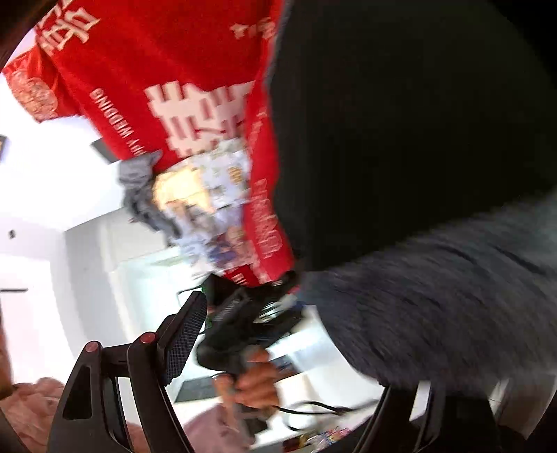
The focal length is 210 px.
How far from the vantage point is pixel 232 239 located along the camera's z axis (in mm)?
867

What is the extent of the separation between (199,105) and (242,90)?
0.127m

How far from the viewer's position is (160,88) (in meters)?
0.400

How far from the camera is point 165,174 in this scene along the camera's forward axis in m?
0.783

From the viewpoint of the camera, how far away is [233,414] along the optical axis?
18.1cm

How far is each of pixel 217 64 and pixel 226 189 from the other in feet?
1.307

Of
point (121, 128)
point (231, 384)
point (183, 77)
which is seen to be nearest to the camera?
point (231, 384)

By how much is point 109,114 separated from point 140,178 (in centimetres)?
35.4

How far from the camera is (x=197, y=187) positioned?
715mm

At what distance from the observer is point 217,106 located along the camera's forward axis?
1.607ft

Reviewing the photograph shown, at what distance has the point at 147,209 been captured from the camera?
820 millimetres

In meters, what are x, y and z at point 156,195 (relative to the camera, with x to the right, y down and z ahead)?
(-0.501, -0.157, 0.793)

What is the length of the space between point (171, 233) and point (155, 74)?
2.035 feet

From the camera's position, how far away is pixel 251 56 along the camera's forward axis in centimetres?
35.3

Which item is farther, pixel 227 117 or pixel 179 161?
pixel 179 161

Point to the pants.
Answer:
[400, 122]

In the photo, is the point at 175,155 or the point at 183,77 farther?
the point at 175,155

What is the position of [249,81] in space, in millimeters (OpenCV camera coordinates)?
(-66, -375, 432)

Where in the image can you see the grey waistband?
(435,296)
